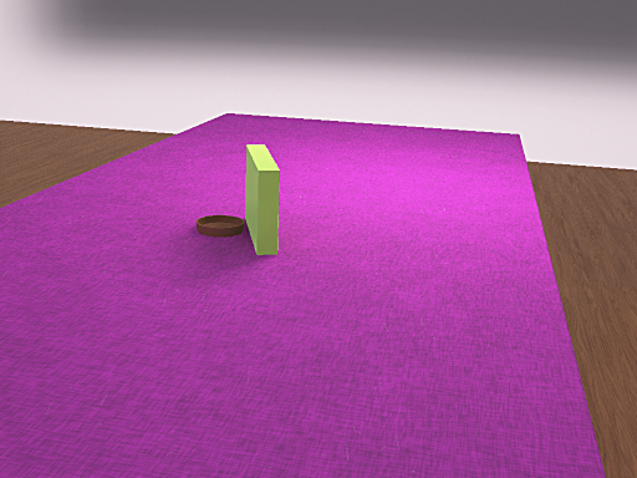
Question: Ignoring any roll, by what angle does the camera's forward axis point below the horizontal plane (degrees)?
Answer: 17°

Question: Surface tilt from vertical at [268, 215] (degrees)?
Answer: 0°

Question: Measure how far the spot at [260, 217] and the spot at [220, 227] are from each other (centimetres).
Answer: 12 centimetres

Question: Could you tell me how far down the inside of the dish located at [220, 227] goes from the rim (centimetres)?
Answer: 1 centimetre

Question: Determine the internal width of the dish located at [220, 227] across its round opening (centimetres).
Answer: 6 centimetres

